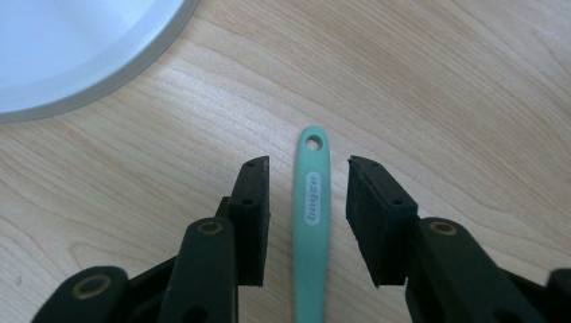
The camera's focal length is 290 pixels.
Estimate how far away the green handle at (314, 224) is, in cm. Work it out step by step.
True size ≈ 1.6 cm
Edge pixels: (294, 224), (329, 224)
Size in the image = 329 - 294 = 35 px
Depth = focal length * true size / size in the image = 290 * 1.6 / 35 = 13.3 cm
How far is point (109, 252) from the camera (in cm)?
13.6
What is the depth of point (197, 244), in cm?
6.4
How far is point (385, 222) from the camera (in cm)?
7.2
